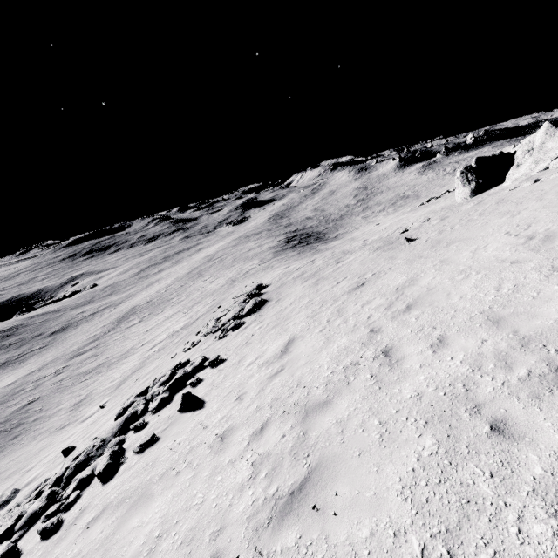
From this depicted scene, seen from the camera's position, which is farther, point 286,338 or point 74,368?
point 74,368

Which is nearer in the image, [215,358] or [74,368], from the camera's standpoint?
[215,358]

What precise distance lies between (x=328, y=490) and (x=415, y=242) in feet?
45.6

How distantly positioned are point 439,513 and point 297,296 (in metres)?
12.3

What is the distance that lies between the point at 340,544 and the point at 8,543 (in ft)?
31.8

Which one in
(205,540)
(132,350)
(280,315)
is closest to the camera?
(205,540)

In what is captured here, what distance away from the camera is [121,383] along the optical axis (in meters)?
20.9

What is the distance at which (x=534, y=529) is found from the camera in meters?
2.56

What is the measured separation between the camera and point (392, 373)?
5.55 metres

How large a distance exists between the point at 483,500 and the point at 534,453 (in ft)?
2.70

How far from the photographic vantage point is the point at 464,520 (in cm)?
285

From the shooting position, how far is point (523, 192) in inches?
549

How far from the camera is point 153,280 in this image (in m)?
69.8

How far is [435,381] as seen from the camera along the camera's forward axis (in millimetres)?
4832

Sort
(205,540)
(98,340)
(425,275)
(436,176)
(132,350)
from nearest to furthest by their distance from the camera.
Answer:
(205,540)
(425,275)
(132,350)
(98,340)
(436,176)

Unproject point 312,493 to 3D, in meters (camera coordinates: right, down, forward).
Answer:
(0.48, 3.06, 3.97)

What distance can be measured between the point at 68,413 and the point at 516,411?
84.1 feet

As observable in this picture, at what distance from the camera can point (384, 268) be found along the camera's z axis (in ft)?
42.4

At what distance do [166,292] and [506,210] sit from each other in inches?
1717

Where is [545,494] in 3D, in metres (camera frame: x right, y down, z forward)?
(2.63, 2.13, 2.75)

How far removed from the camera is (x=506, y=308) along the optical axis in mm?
5840

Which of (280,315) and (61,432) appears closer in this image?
(280,315)

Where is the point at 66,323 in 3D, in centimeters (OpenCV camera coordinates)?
(-4002, 830, 5259)
